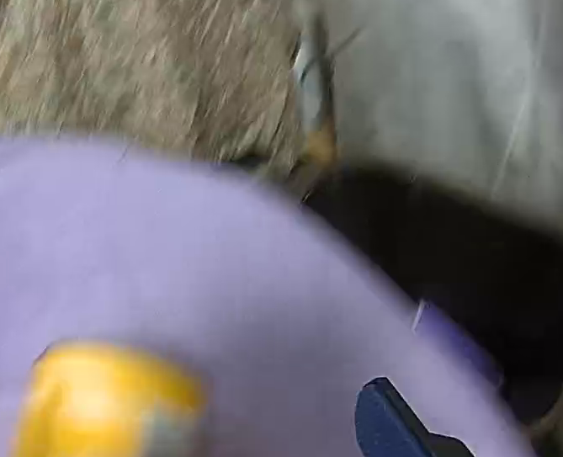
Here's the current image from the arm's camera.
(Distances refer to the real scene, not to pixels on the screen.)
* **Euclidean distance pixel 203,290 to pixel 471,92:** 45.7 cm
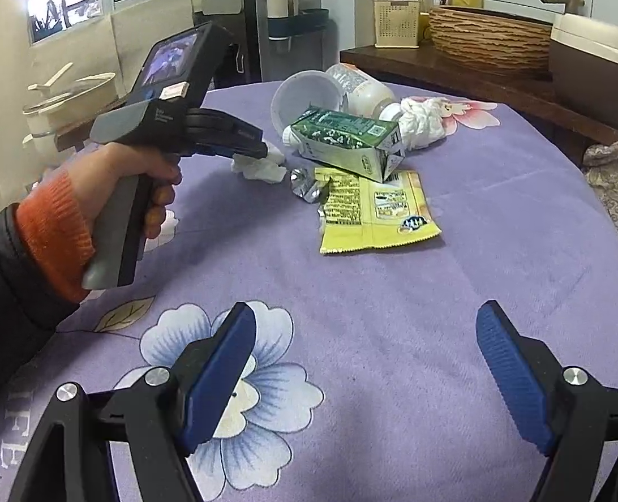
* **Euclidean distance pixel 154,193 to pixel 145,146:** 4.1 cm
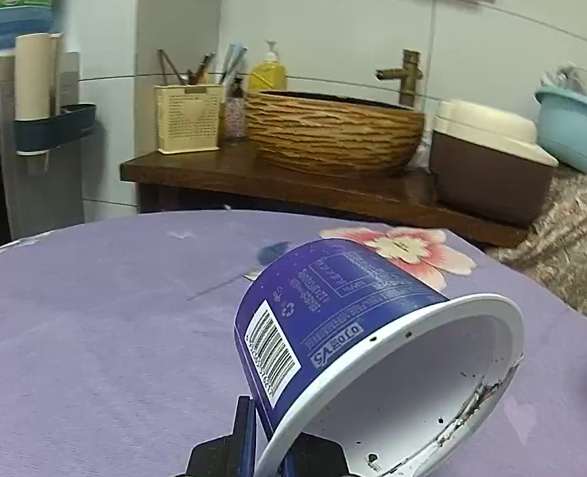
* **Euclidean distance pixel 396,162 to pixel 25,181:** 73.6 cm
